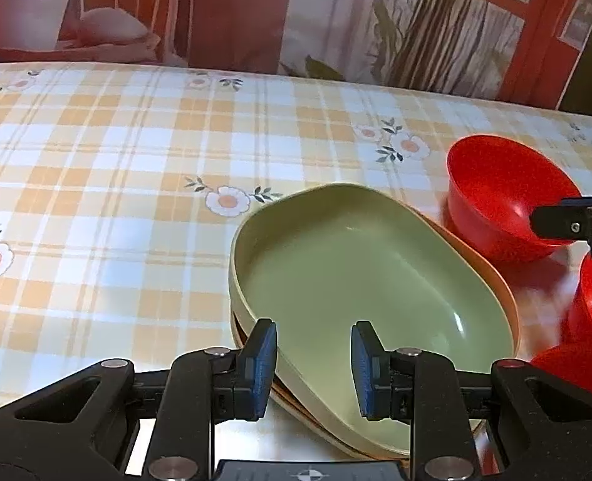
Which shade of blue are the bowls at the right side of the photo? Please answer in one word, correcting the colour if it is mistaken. Red
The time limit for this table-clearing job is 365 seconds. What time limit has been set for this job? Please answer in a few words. 365 seconds
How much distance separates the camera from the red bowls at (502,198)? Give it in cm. 36.9 cm.
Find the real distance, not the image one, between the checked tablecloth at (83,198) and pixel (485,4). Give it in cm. 48.9 cm.
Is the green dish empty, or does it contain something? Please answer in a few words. It is empty.
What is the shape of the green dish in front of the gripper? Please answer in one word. Oval
